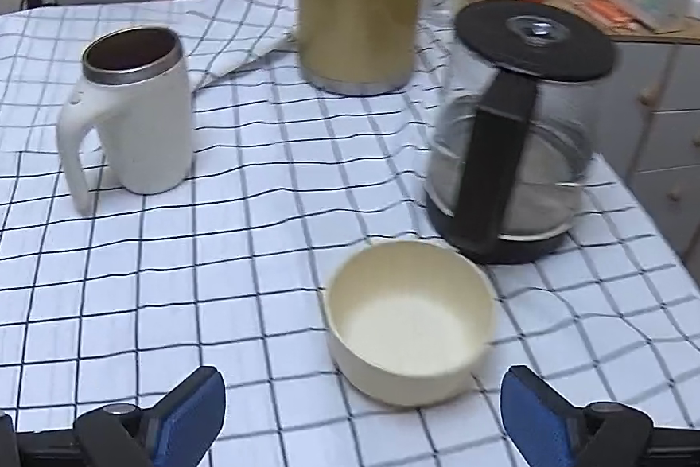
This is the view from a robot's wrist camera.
Swinging the camera to the left, is the white mug lost from view later or earlier than the middle of the current shot?
Answer:
Later
If you stood behind the camera looking the way it points, which hand would be on the side of the white mug: right or left?
Answer:
Left
Cutting the print down the middle and keeping only the left piece, would you still have most of the checked cloth at (117, 309)?
Answer:
Yes
